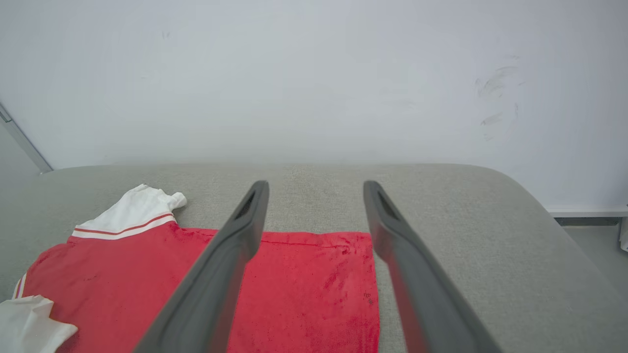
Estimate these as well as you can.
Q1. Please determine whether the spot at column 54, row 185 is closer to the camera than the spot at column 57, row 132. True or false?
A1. True.

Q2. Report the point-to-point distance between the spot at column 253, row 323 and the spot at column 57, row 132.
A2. 95.1 centimeters.

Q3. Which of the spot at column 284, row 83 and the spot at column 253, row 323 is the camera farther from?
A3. The spot at column 284, row 83.

